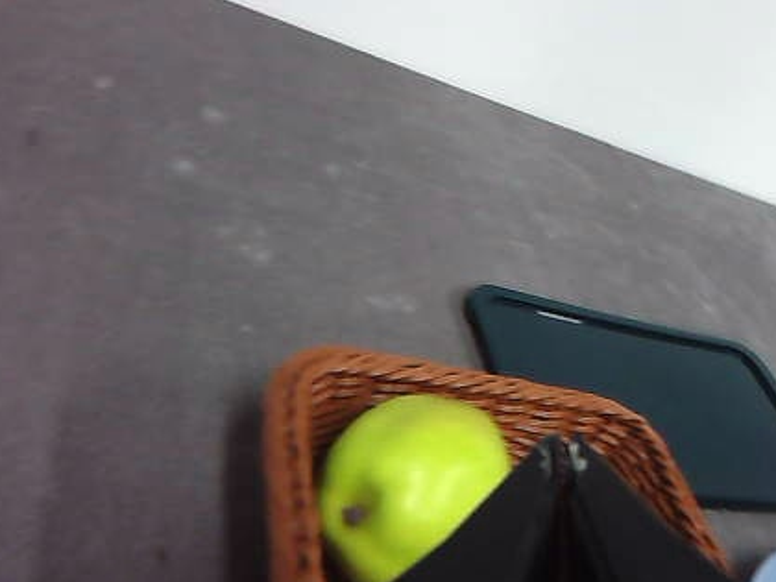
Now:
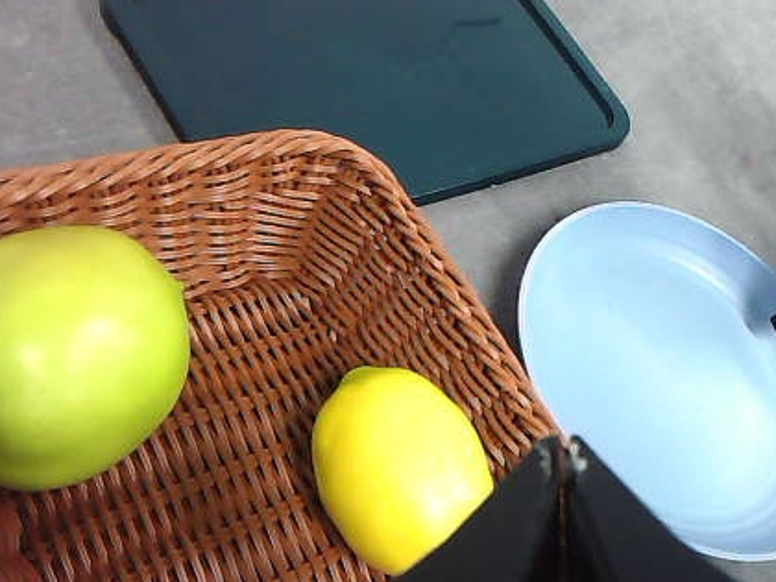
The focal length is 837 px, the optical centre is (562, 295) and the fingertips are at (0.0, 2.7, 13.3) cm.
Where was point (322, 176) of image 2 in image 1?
[613, 437]
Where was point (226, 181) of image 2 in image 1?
[544, 418]
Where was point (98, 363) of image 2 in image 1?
[456, 492]
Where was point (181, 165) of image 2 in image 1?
[523, 394]
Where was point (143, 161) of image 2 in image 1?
[501, 383]
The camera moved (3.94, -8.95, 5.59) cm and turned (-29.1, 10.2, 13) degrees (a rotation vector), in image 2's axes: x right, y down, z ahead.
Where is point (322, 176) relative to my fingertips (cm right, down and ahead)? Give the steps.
In image 1: (613, 437)
Lens distortion: small
With the camera's turn undone = (613, 437) rotated by (29.1, -10.2, -13) degrees = (442, 3)
Parallax in y = 3 - 176 = -173 px
Pixels from centre = 3 - 295 = -292 px
Depth = (focal length · move down - pixels from centre · move ahead) / parallax = (837 · (-8.95) - (-292) · 5.59) / (-173) = (-7491.15 - (-1632.28)) / (-173) = -5858.87 / (-173) = 33.9 cm
Right of the camera = (x - centre x) · depth / focal length = (322 - 562) · 33.9 / 837 = -9.7 cm
Down from the camera = (y - centre y) · depth / focal length = (176 - 295) · 33.9 / 837 = -4.8 cm
Offset = (right, down, depth) - fingertips = (-9.7, -4.8, 33.9) - (0.0, 2.7, 13.3) = (-9.7, -7.5, 20.6) cm
Is that point where the fingertips would close? no
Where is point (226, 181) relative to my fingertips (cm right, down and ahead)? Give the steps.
In image 1: (544, 418)
Lens distortion: small
With the camera's turn undone = (544, 418) rotated by (29.1, -10.2, -13) degrees = (364, -1)
Parallax in y = -1 - 181 = -182 px
Pixels from centre = -1 - 295 = -296 px
Depth = (focal length · move down - pixels from centre · move ahead) / parallax = (837 · (-8.95) - (-296) · 5.59) / (-182) = (-7491.15 - (-1654.64)) / (-182) = -5836.51 / (-182) = 32.1 cm
Right of the camera = (x - centre x) · depth / focal length = (226 - 562) · 32.1 / 837 = -12.9 cm
Down from the camera = (y - centre y) · depth / focal length = (181 - 295) · 32.1 / 837 = -4.4 cm
Offset = (right, down, depth) - fingertips = (-12.9, -4.4, 32.1) - (0.0, 2.7, 13.3) = (-12.9, -7.1, 18.8) cm
Is that point where the fingertips would close? no
